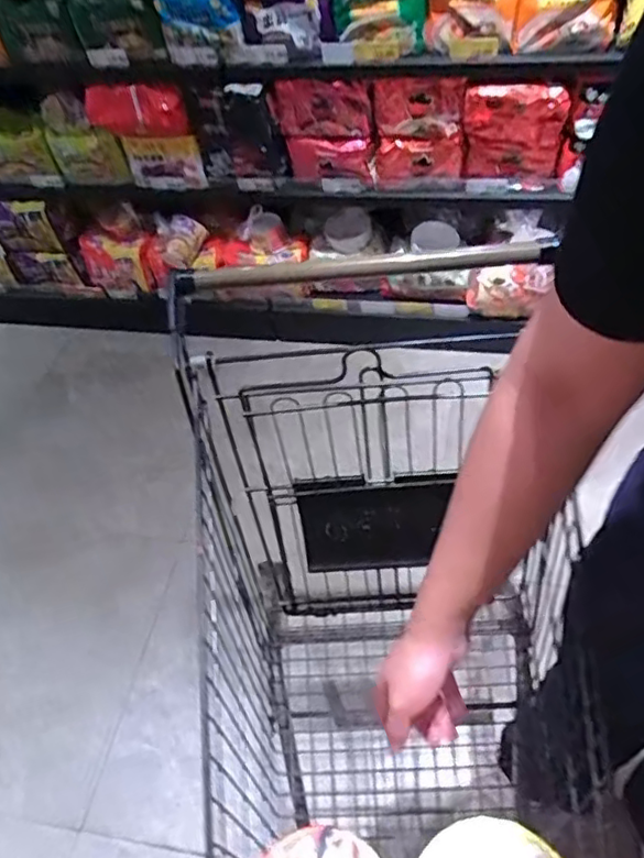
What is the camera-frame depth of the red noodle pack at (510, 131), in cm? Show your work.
Edge pixels: (462, 116), (568, 116)
True size parallel to the image plane ≈ 21.1 cm
Size in the image = 568 - 462 = 106 px
Focal length ≈ 660 px
Depth = focal length · true size / size in the image = 660 · 21.1 / 106 = 131.4 cm
